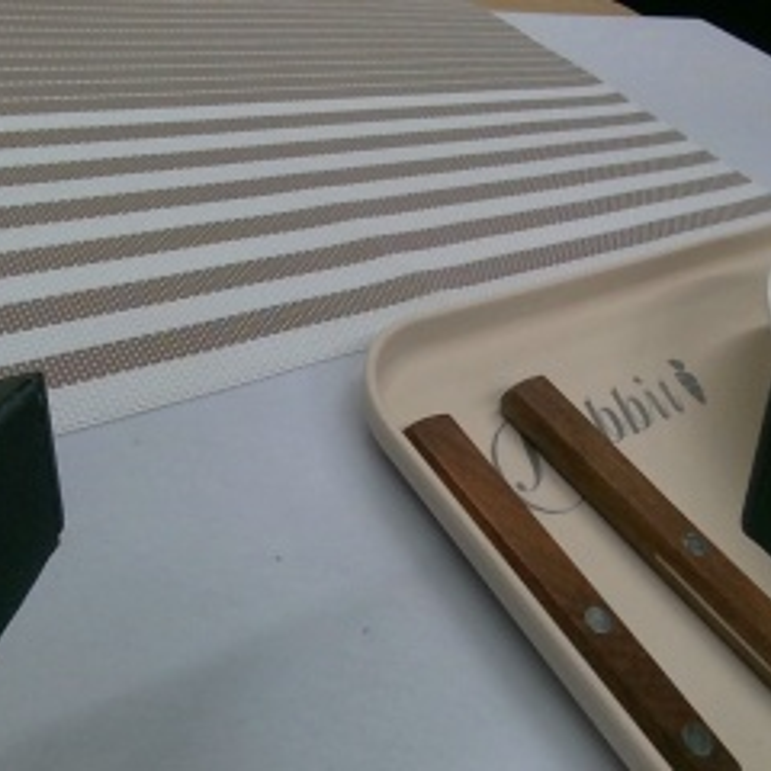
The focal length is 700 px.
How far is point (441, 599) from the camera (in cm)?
16.0
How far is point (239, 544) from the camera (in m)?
0.158
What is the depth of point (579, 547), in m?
0.178
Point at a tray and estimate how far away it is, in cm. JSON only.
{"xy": [647, 332], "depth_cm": 25.1}
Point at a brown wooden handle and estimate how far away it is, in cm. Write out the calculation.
Position in the image: (660, 534)
Opposite edges: (644, 557), (682, 518)
Apparent size = √((682 − 644)² + (557 − 518)²) = 54 px
Physical size ≈ 1.4 cm
Depth = focal length × physical size ÷ apparent size = 700 × 1.4 ÷ 54 = 18.1 cm
